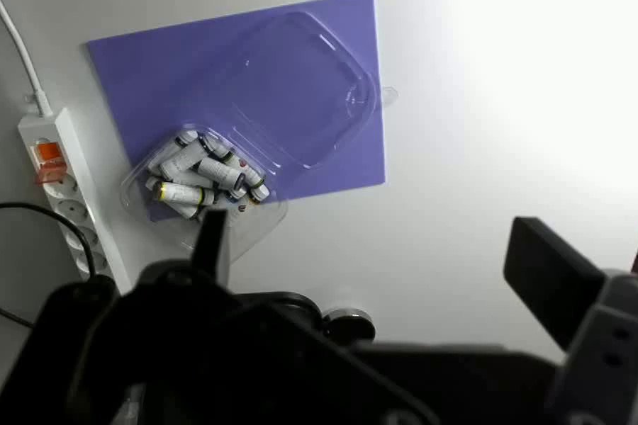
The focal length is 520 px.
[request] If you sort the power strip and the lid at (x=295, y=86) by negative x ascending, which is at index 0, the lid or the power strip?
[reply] The lid
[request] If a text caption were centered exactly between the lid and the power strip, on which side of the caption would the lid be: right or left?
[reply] Right
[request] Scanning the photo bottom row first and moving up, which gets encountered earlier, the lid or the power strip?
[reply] The power strip
